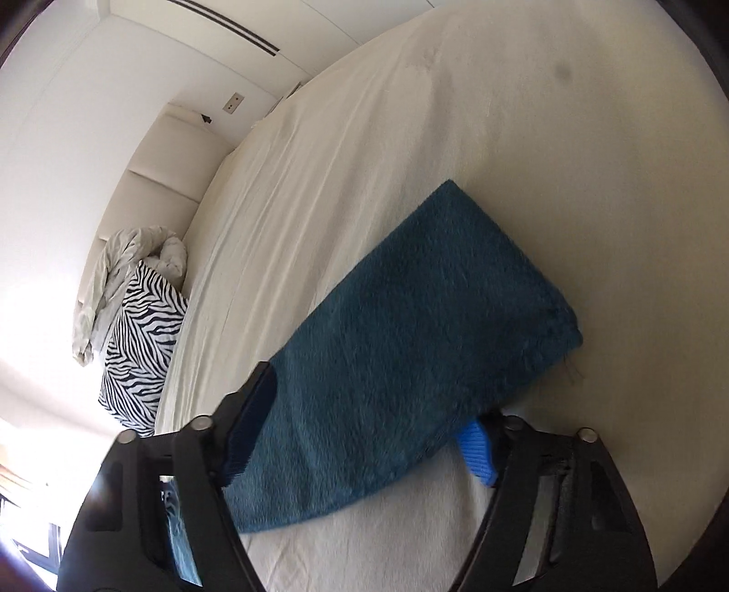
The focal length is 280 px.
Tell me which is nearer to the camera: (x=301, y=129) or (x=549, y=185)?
(x=549, y=185)

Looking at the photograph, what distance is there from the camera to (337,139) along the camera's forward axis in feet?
0.985

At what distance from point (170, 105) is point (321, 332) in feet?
6.894

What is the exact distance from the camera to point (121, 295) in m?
0.766

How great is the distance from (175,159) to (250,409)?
1901 millimetres

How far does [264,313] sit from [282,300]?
36 mm

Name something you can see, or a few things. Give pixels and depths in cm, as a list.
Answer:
- crumpled white duvet [129,265]: 76.3 cm

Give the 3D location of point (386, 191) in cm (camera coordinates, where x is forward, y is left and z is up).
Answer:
(19.5, -2.1, 7.6)

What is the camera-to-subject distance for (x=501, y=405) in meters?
0.101

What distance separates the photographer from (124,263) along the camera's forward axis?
756 millimetres

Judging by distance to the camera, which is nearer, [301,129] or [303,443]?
[303,443]

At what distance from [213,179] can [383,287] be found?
1726mm

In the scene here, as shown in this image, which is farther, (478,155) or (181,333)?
(181,333)

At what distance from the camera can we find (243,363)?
0.909 feet

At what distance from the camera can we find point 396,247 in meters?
0.152

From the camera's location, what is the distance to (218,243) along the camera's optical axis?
57.6 cm

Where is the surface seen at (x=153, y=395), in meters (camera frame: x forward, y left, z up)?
(0.706, 0.667, -0.329)

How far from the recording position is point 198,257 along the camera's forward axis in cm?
75.6
